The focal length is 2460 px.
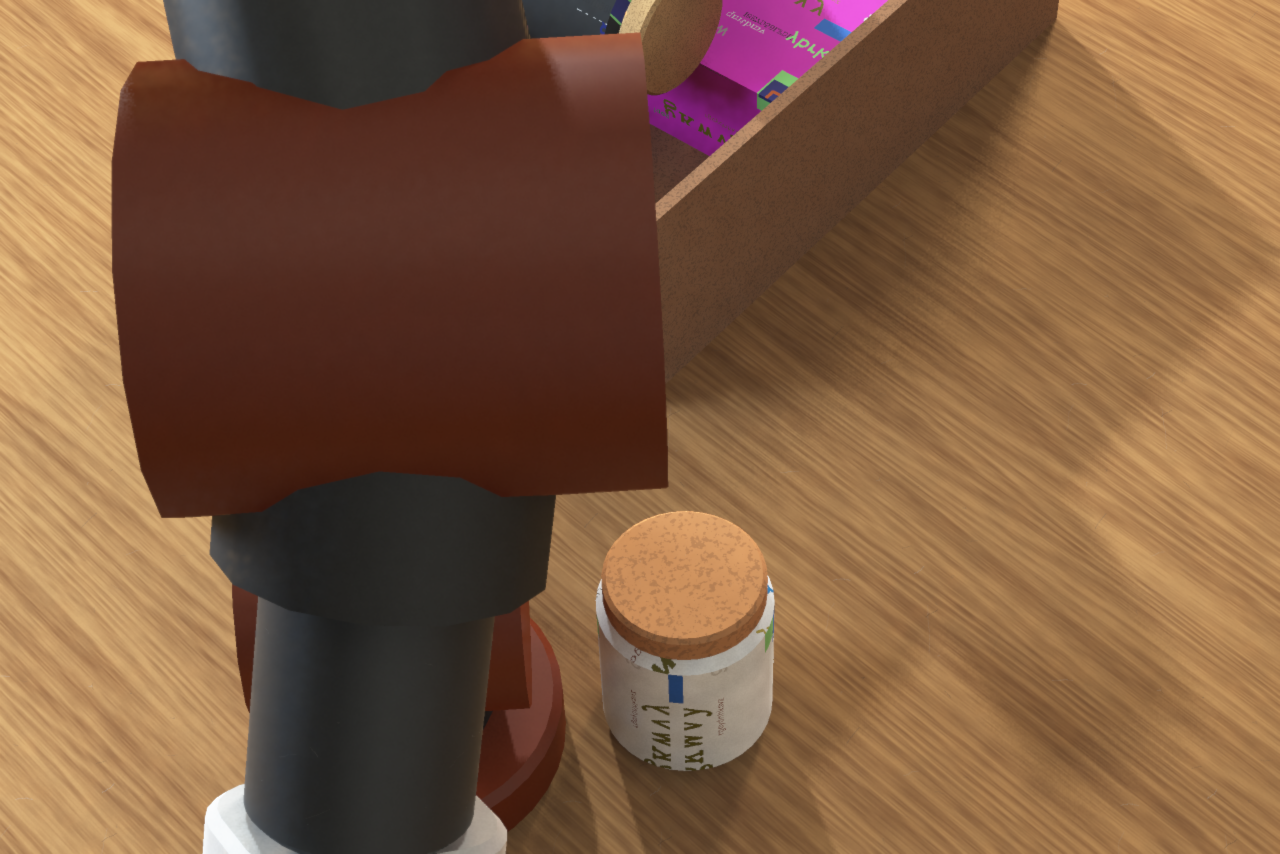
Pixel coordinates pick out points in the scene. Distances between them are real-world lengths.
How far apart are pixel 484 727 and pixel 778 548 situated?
0.609ft

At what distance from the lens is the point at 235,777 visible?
111.4 cm

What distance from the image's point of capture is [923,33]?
129.8 centimetres

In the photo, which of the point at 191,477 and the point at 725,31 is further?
the point at 725,31

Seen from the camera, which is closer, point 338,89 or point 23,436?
point 338,89

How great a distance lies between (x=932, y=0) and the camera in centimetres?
128.7

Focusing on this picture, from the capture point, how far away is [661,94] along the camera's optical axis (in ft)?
4.444

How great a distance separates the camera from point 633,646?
1.050 metres

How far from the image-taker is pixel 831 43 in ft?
4.323

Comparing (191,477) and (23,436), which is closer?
(191,477)

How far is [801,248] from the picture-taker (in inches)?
51.52

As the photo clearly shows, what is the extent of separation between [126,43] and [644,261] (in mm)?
989

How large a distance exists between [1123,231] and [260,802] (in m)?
0.829

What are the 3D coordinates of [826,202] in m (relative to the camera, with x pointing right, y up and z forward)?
(0.099, 0.119, 1.305)

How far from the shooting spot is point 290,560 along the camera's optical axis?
0.554 meters

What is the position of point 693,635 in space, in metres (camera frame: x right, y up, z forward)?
(0.022, -0.088, 1.034)

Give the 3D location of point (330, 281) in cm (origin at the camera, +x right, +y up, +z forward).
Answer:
(-6.5, 3.1, 51.8)

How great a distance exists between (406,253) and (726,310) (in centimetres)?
76.2

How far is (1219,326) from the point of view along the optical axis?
50.13 inches

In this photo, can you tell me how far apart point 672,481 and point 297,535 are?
673 mm

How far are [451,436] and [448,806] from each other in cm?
10.9
